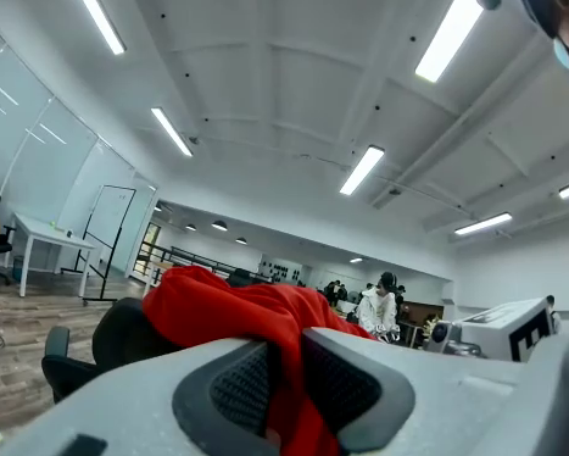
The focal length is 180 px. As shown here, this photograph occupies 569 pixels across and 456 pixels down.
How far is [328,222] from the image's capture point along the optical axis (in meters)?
4.269

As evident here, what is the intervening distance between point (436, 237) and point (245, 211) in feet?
16.764

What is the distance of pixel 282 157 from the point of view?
4019mm

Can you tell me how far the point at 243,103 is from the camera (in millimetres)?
2929

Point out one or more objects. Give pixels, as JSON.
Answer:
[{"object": "red cloth", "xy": [301, 420]}]

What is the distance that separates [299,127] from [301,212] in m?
1.886

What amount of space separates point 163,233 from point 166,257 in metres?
0.881

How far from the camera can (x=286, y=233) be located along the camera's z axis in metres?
4.248

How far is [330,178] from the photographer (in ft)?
13.700

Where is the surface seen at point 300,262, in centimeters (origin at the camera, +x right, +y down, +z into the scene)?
(41.5, 91.1, 473.8)

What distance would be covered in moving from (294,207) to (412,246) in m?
3.187

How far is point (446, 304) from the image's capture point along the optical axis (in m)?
3.814

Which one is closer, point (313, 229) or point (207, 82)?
point (207, 82)

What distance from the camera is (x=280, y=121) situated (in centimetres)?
316.7

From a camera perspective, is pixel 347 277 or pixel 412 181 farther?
pixel 347 277

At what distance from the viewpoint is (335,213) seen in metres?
4.302

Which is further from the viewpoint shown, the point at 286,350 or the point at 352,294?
the point at 352,294

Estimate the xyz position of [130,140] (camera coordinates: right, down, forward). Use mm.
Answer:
(-3159, -1848, 3015)
